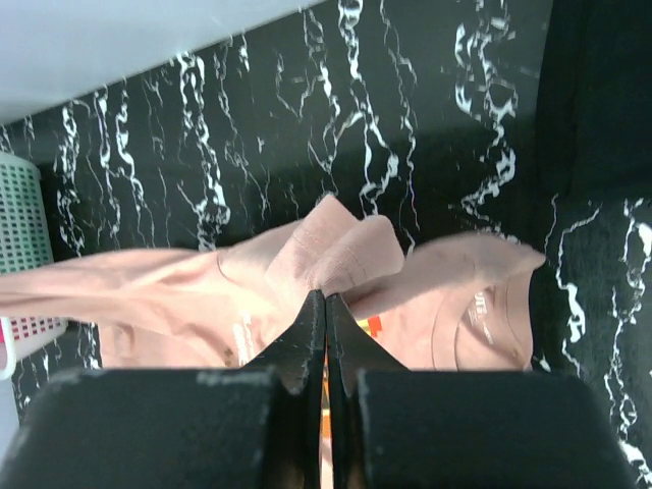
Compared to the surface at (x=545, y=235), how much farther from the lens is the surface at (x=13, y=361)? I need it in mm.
173mm.

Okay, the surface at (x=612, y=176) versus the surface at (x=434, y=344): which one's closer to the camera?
The surface at (x=612, y=176).

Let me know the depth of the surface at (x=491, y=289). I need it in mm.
375mm.

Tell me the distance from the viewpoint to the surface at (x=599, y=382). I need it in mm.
352mm.

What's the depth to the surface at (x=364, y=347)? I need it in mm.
93mm.

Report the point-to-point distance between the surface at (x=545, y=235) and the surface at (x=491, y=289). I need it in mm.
68mm.

